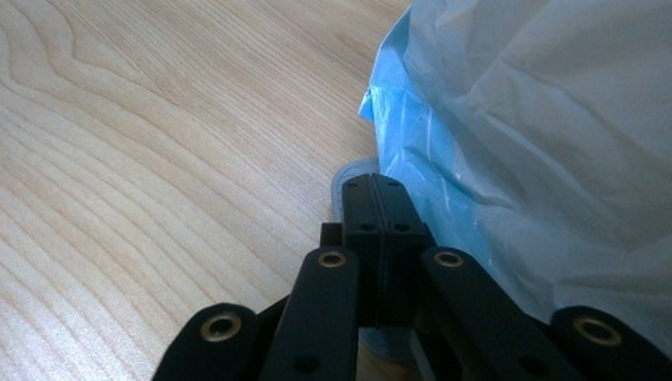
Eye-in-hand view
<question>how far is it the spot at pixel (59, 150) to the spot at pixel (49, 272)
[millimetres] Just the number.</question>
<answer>50</answer>
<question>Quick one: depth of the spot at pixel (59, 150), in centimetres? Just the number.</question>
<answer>13.1</answer>
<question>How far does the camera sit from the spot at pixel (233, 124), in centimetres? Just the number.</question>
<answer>14.6</answer>
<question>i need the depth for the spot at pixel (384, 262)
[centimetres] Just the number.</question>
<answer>7.7</answer>
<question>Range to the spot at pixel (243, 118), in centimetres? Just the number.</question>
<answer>14.9</answer>
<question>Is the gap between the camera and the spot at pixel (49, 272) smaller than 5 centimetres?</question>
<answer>no</answer>
